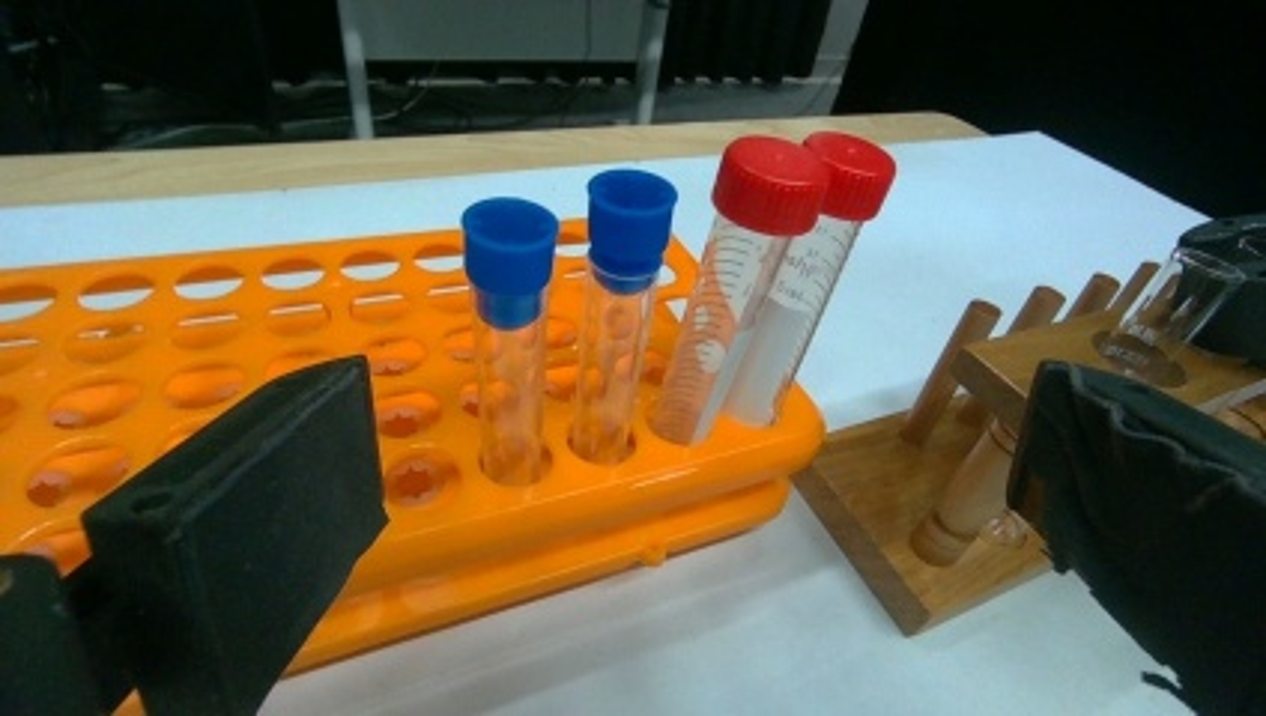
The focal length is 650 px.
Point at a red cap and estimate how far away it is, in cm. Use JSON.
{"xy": [771, 174], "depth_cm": 11.6}
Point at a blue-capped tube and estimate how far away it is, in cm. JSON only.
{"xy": [509, 225], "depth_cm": 11.0}
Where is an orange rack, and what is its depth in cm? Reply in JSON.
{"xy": [141, 338], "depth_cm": 17.0}
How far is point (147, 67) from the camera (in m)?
1.481
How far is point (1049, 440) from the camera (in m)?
0.077
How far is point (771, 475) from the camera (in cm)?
17.8
